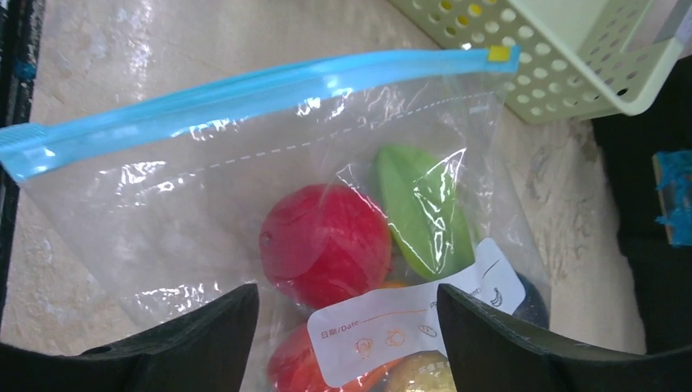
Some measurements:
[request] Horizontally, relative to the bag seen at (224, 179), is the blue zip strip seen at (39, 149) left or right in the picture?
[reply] left
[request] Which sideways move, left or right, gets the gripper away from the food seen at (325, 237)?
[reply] right
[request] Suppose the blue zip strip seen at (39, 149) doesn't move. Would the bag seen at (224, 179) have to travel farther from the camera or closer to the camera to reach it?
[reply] closer
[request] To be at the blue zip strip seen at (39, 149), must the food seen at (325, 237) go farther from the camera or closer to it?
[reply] closer
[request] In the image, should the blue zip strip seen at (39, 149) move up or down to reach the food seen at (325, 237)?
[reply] down
